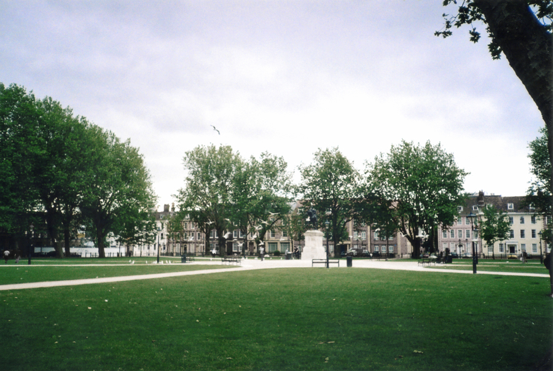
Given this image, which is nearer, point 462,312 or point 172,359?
point 172,359

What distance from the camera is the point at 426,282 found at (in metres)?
17.7

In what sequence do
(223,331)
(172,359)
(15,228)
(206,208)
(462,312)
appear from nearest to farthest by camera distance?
1. (172,359)
2. (223,331)
3. (462,312)
4. (15,228)
5. (206,208)

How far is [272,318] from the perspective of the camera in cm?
906

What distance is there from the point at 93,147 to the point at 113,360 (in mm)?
48180

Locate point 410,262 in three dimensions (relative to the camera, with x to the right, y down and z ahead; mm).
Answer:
(14076, 8085, 44094)

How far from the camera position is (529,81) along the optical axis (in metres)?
5.43

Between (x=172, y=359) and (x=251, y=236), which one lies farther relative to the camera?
(x=251, y=236)

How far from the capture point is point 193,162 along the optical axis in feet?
207

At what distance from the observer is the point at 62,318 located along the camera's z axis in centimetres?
895

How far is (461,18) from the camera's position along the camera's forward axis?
9023 millimetres

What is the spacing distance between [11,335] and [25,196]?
42648 millimetres

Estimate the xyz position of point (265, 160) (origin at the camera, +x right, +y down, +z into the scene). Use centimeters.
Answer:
(-164, -380, 6419)

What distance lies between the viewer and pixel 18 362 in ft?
19.2

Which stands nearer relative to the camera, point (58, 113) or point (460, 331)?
point (460, 331)

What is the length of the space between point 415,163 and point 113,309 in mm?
49612

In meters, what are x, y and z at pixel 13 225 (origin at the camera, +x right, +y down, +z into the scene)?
(-27.27, 4.17, 43.56)

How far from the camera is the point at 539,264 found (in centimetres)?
3950

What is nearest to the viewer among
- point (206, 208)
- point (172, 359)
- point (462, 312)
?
point (172, 359)

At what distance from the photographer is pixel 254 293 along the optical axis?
44.9 feet

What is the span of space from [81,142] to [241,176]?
73.4 ft

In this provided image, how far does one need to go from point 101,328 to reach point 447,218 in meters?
48.5

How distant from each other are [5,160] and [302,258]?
32.5 metres
